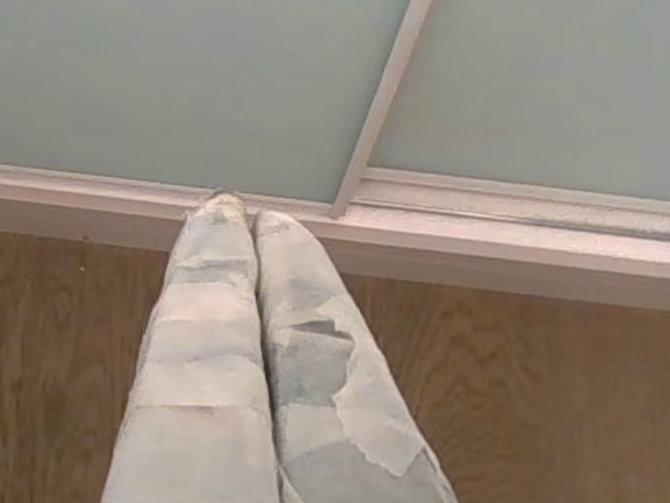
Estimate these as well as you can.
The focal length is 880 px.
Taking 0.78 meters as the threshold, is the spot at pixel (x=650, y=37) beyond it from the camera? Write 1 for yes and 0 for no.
0
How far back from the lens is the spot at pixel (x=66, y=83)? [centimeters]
The distance between the lens and the spot at pixel (x=66, y=83) is 62.6 centimeters.
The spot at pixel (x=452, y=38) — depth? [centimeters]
In camera coordinates, the spot at pixel (x=452, y=38) has a depth of 58.6 centimeters.
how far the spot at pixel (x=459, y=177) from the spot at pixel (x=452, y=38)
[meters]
The distance from the spot at pixel (x=459, y=177) to the spot at pixel (x=452, y=38) is 0.161 meters.
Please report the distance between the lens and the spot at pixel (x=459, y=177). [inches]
Seen from the camera, the spot at pixel (x=459, y=177) lies at a depth of 28.5 inches.
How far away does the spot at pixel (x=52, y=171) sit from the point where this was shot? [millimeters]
The z-distance from the camera to the spot at pixel (x=52, y=171) is 730 millimeters.
